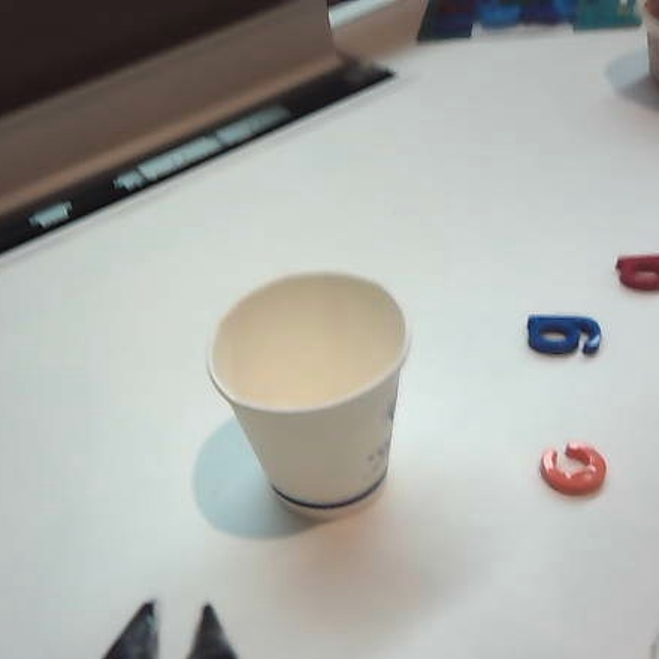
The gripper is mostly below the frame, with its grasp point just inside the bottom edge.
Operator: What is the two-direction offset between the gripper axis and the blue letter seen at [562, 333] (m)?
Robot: right by 0.163, down by 0.070
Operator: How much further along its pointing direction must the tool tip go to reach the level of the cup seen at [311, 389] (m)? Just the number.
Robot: 0.187
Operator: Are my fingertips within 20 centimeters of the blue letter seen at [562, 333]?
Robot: no
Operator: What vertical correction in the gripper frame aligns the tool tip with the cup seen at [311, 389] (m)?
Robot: down by 0.074
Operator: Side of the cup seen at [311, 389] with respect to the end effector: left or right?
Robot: right
